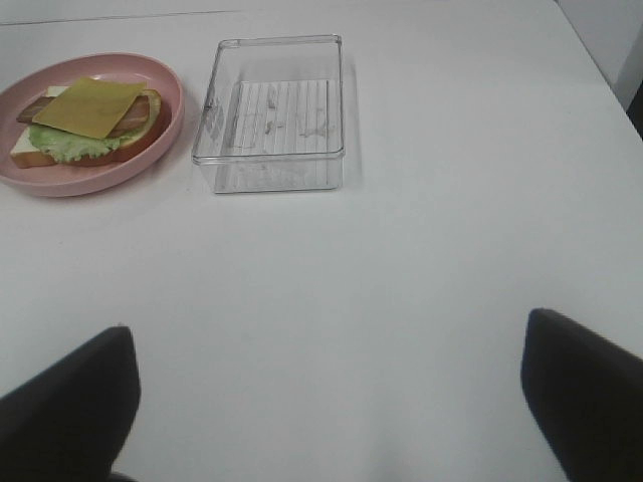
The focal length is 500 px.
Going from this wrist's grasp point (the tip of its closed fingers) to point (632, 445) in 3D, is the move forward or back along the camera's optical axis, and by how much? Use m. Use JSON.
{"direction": "back", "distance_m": 0.038}

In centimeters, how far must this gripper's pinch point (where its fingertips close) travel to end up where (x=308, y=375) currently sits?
23.1

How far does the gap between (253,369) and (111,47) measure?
18.82 inches

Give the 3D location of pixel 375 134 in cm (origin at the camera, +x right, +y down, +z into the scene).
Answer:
(5.3, -8.7, 49.4)

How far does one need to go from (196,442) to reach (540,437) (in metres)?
0.209

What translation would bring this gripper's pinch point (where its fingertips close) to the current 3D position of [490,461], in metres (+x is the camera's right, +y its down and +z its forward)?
(0.099, 0.108, 0.176)

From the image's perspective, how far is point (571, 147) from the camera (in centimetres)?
46.4

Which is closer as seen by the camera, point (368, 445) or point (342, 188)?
point (368, 445)

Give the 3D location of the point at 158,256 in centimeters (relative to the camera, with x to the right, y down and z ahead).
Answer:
(-13.4, 2.8, 41.2)

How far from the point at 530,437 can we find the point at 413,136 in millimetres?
284

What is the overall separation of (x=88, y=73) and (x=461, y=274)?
0.465 metres

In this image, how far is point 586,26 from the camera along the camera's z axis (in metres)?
0.561

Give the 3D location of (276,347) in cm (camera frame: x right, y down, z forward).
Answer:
(-3.2, 8.8, 35.4)

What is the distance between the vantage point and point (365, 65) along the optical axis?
1.868 feet

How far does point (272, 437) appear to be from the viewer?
0.315 m

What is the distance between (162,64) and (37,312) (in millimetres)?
288

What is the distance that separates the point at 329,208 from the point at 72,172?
0.814 feet

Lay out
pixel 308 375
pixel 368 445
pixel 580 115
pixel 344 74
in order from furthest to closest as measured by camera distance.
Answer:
pixel 344 74 > pixel 580 115 > pixel 308 375 > pixel 368 445

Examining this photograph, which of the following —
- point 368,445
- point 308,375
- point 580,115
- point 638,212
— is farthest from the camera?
point 580,115

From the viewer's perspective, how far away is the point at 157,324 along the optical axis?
372 mm

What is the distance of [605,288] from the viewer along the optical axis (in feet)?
1.202

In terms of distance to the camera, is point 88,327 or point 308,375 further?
point 88,327

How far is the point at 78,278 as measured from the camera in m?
0.403

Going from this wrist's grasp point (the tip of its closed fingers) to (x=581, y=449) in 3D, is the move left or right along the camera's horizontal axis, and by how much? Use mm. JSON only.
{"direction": "right", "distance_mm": 50}

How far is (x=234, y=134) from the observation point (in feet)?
1.692

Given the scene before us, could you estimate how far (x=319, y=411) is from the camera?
1.059 ft

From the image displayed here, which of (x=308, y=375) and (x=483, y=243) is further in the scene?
(x=483, y=243)
